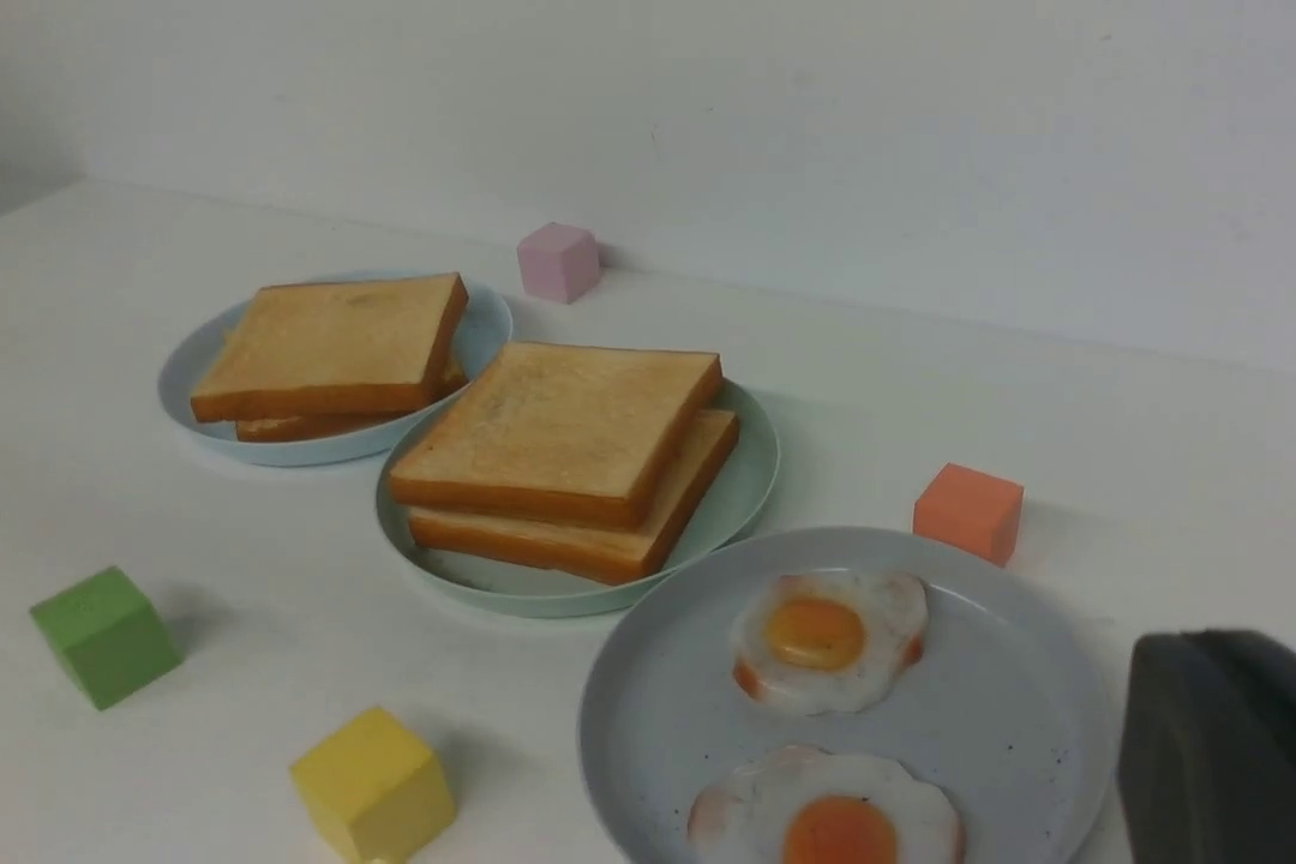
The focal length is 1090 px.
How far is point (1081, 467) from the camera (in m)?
0.527
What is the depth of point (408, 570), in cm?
48.7
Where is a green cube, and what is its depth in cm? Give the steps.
Pixel: (103, 636)
Edges: (75, 585), (140, 688)
Size in pixels = √((140 − 75)² + (688 − 585)²) = 122 px
True size ≈ 4.8 cm
Depth = focal length × true size ÷ size in pixels = 1090 × 4.8 ÷ 122 = 42.9 cm
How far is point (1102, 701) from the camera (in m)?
0.391
